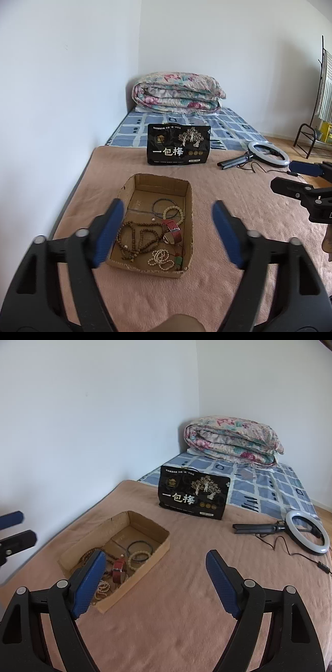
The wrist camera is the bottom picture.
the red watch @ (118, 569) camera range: 31 cm
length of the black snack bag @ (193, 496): 24 cm
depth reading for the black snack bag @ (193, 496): 51 cm
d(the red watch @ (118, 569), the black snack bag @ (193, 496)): 34 cm
